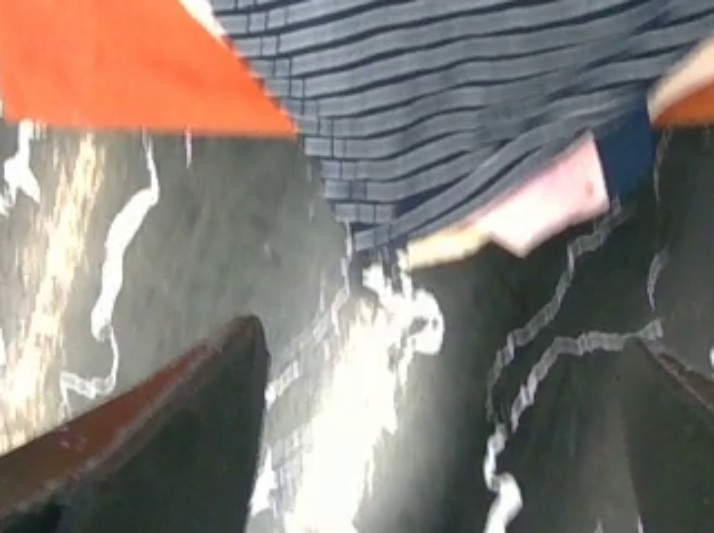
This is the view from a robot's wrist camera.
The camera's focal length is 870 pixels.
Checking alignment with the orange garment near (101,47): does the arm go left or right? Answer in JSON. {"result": "left"}
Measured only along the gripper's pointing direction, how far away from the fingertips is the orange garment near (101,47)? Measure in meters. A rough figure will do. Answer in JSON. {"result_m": 0.12}
